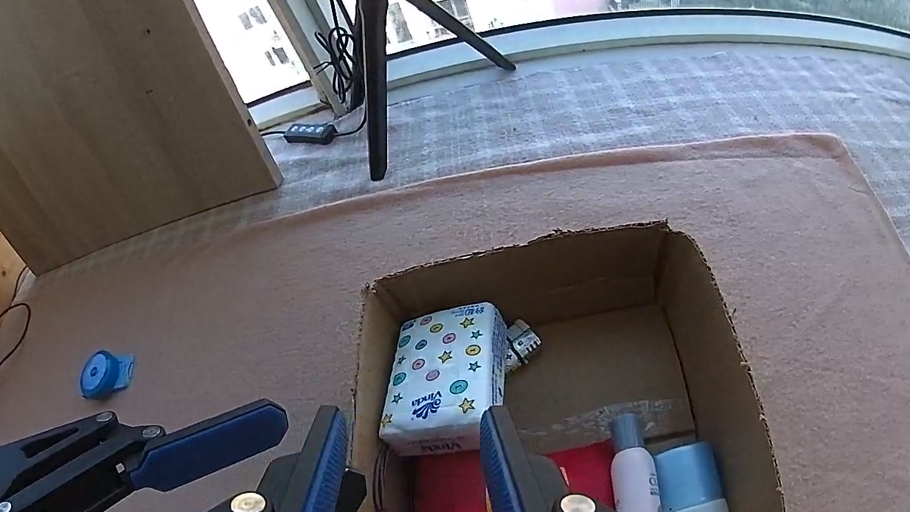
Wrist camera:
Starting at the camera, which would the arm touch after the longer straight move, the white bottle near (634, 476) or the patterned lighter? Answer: the patterned lighter
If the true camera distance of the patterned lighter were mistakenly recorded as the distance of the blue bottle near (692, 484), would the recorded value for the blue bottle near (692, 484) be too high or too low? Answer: too high
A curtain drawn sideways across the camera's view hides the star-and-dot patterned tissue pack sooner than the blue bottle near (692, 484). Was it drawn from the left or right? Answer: left
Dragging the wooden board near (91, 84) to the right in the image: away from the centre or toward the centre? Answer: toward the centre
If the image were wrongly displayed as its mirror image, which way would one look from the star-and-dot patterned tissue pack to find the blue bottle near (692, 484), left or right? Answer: left
